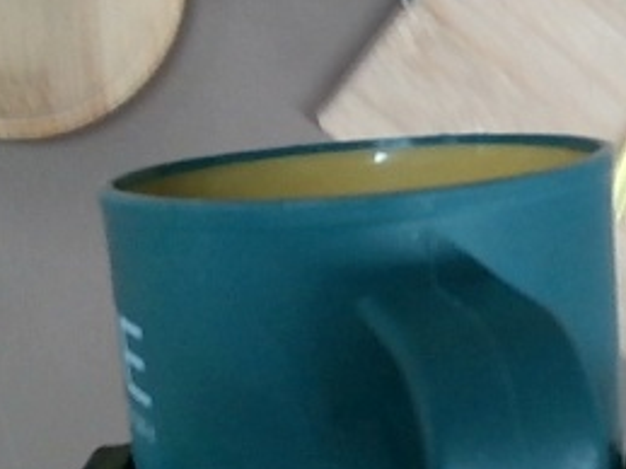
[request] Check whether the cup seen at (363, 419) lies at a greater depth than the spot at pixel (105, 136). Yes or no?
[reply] no
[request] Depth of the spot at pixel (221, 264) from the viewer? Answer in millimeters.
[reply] 116
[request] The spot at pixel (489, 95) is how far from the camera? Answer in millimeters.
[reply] 383
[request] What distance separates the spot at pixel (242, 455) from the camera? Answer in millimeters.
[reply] 120
